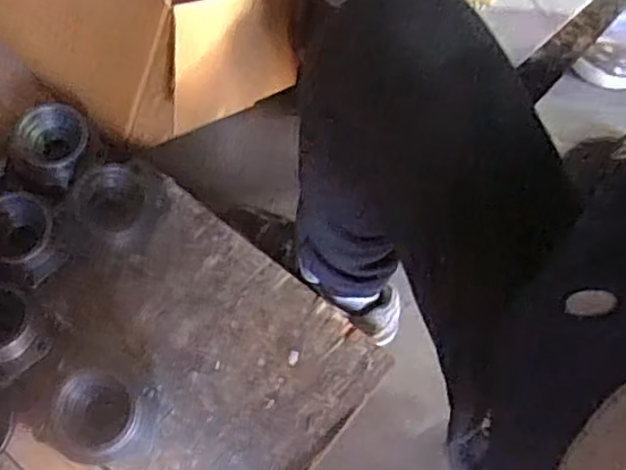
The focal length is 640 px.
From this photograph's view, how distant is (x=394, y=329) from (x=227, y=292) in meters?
0.216

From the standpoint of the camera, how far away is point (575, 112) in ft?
3.648

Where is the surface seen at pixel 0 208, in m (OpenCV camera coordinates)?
(-0.362, -0.031, 0.699)

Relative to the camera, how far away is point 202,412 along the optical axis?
69.0 centimetres

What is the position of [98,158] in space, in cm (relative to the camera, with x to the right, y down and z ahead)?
(-26.4, -9.2, 75.6)

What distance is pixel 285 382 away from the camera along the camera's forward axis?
28.25 inches

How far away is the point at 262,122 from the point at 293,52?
12.7cm

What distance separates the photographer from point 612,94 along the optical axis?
1.115 m

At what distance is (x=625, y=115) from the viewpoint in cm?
111.1

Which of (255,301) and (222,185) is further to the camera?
(222,185)

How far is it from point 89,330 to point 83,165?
201mm

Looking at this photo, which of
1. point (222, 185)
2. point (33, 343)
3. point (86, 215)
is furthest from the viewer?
point (222, 185)

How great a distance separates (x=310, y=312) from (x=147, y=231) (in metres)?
0.219

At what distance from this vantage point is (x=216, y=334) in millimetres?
727

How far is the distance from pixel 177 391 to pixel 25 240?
9.70 inches

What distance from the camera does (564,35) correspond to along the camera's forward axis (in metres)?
0.763

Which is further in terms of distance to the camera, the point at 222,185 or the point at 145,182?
the point at 222,185

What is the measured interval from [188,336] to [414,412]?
314 mm

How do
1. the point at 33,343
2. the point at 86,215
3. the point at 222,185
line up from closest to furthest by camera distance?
the point at 33,343 < the point at 86,215 < the point at 222,185

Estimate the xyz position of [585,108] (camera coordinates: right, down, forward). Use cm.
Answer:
(42.4, -19.9, 111.4)

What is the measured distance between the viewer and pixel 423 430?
0.832 metres

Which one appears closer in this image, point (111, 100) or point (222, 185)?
point (111, 100)

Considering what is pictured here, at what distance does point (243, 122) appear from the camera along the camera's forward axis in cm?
98.8
